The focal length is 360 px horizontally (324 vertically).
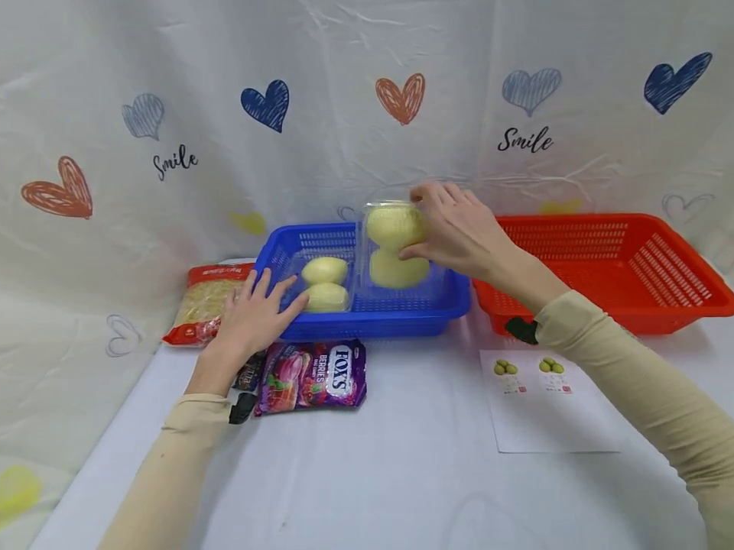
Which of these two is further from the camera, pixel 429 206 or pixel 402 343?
pixel 402 343

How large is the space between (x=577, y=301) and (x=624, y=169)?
0.416 meters

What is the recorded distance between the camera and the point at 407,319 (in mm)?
576

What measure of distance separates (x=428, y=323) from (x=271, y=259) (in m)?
0.304

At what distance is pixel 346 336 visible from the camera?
1.945ft

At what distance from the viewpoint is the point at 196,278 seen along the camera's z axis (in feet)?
2.317

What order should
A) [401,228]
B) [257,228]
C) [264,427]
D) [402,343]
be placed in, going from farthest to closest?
1. [257,228]
2. [402,343]
3. [264,427]
4. [401,228]

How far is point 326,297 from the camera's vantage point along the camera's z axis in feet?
1.966

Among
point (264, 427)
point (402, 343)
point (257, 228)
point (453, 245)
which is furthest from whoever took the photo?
point (257, 228)

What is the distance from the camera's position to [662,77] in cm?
48.9

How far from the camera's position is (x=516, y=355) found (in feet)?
1.759

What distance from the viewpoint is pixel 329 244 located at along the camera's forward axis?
729 millimetres

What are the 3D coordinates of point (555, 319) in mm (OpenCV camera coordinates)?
(177, 47, 327)

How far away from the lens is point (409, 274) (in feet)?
1.680

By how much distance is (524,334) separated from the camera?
16.13 inches

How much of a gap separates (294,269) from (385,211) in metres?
0.304

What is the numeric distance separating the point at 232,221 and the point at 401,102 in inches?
16.63

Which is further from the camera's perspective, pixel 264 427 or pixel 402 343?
pixel 402 343

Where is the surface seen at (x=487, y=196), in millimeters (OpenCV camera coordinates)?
(232, -166, 673)

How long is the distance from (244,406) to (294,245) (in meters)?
0.350

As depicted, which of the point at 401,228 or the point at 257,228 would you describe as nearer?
the point at 401,228

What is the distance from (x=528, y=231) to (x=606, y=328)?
415 millimetres

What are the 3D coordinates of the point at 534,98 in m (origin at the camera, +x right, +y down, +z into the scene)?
(0.256, -0.300, 0.533)
